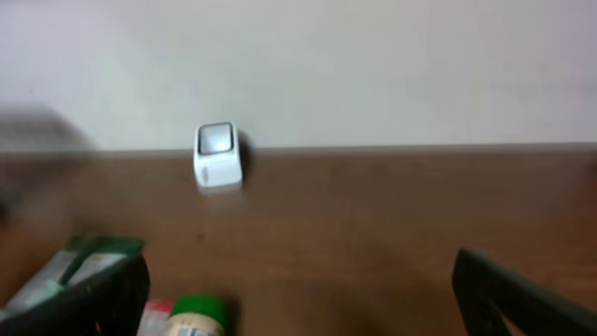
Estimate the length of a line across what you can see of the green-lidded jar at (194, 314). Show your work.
Physical size ≈ 5.9 cm
Edge pixels: (171, 314), (227, 314)
Size in pixels = 227 - 171 = 56 px
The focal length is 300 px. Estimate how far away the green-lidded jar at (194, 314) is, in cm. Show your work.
Distance from the camera = focal length · physical size / size in pixels = 300 · 5.9 / 56 = 31.6 cm
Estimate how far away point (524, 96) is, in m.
0.584
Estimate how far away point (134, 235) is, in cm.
51.0
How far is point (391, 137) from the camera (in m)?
0.665
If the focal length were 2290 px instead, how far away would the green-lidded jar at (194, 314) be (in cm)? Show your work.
Distance from the camera = focal length · physical size / size in pixels = 2290 · 5.9 / 56 = 241.3 cm
